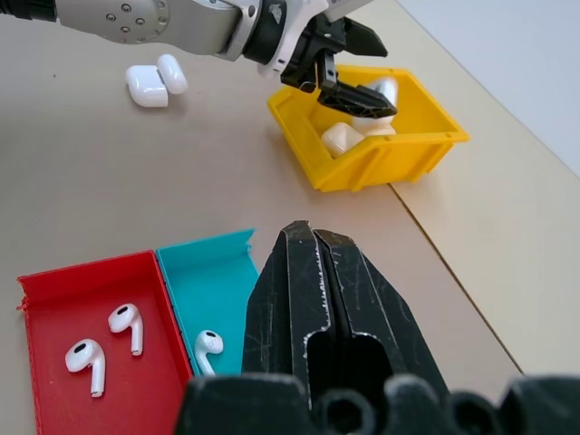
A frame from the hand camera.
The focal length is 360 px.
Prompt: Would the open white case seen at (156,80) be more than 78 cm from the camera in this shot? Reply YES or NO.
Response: NO

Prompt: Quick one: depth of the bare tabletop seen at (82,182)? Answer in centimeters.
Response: Depth: 28.1 cm.

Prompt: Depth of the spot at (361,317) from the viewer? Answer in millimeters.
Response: The depth is 62 mm.

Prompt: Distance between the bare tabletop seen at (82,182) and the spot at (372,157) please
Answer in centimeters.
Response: Roughly 24.9 cm in a straight line.

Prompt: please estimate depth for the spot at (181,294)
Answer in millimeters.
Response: Approximately 247 mm.

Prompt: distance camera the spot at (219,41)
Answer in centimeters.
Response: I'd say 27.9 cm.

